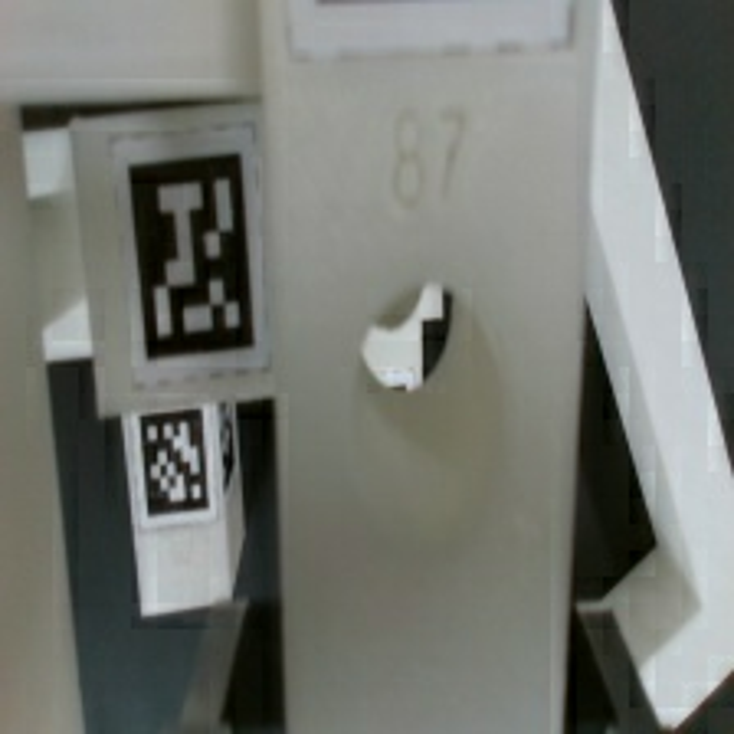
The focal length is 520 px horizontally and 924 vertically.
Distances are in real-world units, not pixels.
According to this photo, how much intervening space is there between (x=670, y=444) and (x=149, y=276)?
0.167 m

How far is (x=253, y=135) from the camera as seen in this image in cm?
10.0

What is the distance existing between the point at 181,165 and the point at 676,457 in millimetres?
167

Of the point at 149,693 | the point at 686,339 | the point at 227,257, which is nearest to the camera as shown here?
the point at 227,257

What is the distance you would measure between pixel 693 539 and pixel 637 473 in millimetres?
29

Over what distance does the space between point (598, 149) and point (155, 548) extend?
0.171 meters

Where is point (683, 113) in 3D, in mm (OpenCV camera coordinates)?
(114, -51, 191)

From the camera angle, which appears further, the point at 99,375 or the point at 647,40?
the point at 647,40

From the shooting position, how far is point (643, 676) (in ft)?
0.645

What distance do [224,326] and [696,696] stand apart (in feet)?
0.632

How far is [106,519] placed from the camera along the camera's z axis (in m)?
0.208

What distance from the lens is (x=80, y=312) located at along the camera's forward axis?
0.132 metres

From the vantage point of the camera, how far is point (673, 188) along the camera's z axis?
0.194m

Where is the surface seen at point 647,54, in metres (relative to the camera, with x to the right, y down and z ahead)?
(0.099, -0.062, 0.187)

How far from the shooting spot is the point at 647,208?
0.544 feet

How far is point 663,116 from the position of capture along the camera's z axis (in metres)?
0.191

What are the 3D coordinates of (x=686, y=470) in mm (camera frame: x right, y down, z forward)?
(108, 21, 179)

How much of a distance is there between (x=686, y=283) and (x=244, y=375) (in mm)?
175

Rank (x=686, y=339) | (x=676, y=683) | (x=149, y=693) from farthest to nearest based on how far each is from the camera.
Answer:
1. (x=149, y=693)
2. (x=676, y=683)
3. (x=686, y=339)

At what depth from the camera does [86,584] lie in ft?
0.692

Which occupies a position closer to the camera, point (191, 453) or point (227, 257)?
point (227, 257)

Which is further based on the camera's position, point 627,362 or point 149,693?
point 149,693

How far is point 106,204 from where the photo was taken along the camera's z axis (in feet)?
0.334
